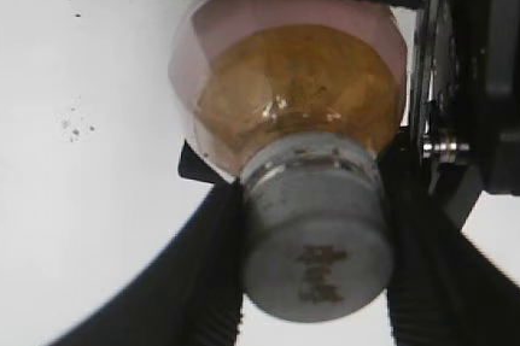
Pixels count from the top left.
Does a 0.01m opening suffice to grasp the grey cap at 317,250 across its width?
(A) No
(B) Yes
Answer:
A
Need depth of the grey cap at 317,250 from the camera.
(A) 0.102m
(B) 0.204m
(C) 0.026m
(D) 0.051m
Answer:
A
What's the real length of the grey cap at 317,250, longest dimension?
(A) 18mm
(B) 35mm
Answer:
B
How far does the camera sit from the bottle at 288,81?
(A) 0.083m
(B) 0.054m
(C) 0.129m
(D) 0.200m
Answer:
C
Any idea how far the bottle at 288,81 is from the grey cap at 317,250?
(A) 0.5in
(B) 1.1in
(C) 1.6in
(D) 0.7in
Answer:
C
